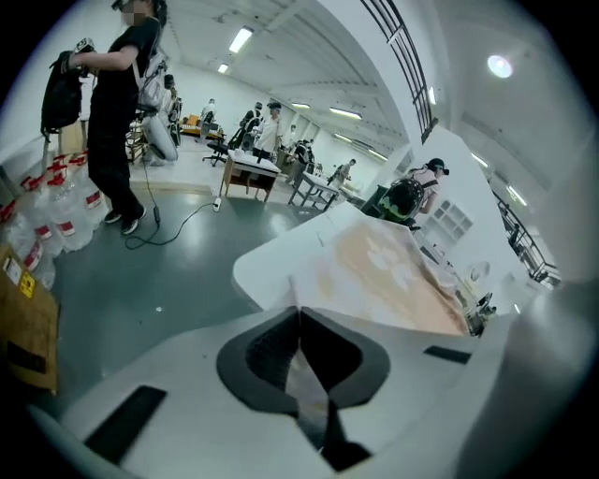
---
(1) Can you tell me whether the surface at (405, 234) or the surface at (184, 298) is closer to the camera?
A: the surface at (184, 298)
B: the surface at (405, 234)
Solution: B
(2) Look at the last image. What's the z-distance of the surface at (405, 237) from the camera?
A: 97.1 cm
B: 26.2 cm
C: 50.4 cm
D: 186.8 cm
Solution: C
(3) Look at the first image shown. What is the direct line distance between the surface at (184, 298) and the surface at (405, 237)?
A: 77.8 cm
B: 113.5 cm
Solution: B
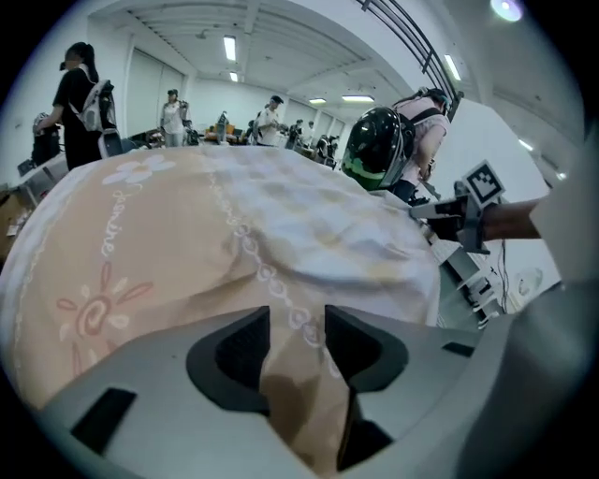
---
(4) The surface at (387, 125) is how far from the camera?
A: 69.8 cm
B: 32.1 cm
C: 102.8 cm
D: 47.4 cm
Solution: D
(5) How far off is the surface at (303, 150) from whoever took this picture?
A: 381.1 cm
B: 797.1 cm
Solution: A
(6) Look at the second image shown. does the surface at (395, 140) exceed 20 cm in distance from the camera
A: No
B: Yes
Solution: B
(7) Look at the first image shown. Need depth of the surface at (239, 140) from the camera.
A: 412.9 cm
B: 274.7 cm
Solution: B
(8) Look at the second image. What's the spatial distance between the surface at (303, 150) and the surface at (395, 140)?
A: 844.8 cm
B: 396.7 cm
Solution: B
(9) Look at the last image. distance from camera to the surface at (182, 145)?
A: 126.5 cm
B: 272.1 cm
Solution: B
